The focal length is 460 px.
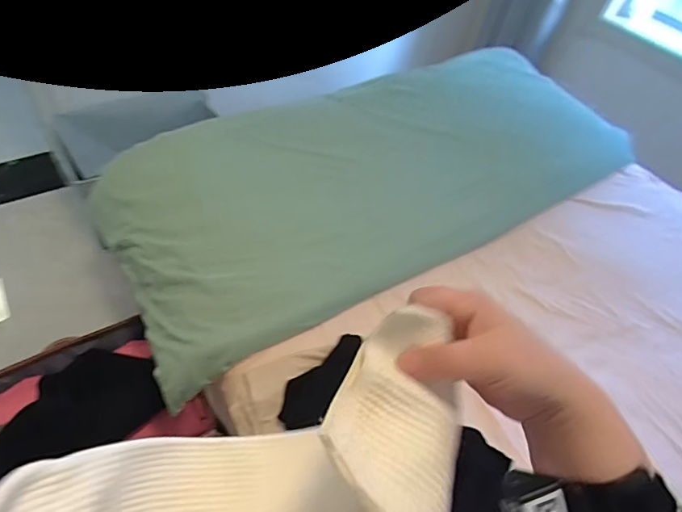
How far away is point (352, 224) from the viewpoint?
130.0 cm

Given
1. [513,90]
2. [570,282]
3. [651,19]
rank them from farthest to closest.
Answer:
[651,19] → [513,90] → [570,282]

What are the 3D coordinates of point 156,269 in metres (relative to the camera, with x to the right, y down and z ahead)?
(-0.460, 0.033, 1.128)

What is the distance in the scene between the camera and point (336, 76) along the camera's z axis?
2.178 m

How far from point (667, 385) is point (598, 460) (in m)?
1.051

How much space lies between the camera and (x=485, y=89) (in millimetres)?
1745

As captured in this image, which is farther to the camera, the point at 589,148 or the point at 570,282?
the point at 589,148

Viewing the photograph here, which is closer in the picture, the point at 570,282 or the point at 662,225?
the point at 570,282

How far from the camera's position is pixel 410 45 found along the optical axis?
2624 millimetres

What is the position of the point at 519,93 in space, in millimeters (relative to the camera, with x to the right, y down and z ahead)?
(641, -587, 1716)

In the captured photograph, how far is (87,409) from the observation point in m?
1.183

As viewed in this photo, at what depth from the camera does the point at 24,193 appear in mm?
1935

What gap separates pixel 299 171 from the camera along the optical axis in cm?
134.0

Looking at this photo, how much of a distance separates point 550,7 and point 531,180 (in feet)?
3.829

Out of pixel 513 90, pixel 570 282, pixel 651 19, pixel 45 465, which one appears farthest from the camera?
pixel 651 19

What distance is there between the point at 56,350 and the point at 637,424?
1518 millimetres

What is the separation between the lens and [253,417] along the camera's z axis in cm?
93.0

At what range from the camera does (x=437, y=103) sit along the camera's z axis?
1.666 meters

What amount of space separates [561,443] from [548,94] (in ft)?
5.528

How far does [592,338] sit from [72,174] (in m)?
1.761

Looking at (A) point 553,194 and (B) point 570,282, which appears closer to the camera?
(B) point 570,282

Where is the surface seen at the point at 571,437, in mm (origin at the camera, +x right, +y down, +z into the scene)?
(140, 111, 293)

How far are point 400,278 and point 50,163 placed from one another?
1709 millimetres
